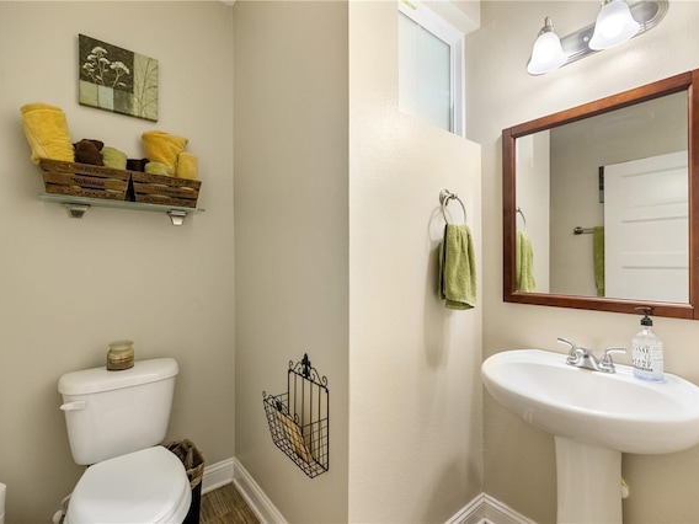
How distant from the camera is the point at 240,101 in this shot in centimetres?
174

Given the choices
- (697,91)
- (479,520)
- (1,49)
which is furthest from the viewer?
(479,520)

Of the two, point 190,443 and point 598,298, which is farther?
point 190,443

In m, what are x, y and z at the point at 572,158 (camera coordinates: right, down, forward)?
(0.89, -0.42, 1.32)

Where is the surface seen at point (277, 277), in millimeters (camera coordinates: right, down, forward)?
(-314, 67, 1445)

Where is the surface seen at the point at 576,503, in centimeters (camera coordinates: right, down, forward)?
(75, 80, 109)

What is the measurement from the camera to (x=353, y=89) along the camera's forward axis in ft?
3.55

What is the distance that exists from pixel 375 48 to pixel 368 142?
34 centimetres

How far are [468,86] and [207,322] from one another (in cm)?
180

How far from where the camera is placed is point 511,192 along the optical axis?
146 centimetres

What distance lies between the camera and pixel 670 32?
1083mm

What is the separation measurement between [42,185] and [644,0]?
2.32 metres

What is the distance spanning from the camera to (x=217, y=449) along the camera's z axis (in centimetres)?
179

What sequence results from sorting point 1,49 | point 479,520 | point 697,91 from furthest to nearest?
1. point 479,520
2. point 1,49
3. point 697,91

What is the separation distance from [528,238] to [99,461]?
1.99 meters

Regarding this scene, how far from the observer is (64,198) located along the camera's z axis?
130cm

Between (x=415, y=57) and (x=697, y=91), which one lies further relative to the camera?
(x=415, y=57)

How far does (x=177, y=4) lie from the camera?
1658 mm

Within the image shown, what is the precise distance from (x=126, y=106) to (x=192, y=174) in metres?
0.41

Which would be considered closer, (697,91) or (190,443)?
(697,91)

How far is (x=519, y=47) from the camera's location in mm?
1456

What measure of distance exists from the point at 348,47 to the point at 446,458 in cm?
161

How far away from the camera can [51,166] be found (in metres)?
1.23
